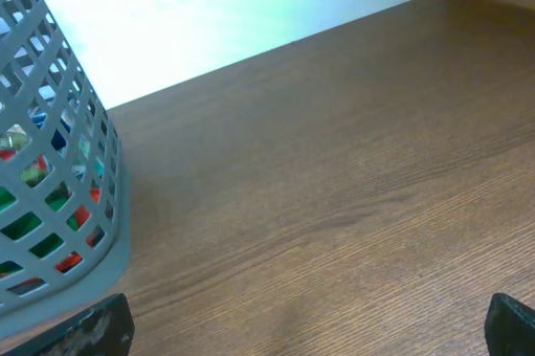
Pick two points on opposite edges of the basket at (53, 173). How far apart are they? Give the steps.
Real size ≈ 25.8 cm
Edges: (54, 21), (54, 314)
Size in the image = 314 - 21 = 293 px
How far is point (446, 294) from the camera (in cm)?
23.1
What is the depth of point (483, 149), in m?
0.32
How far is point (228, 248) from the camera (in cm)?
29.6
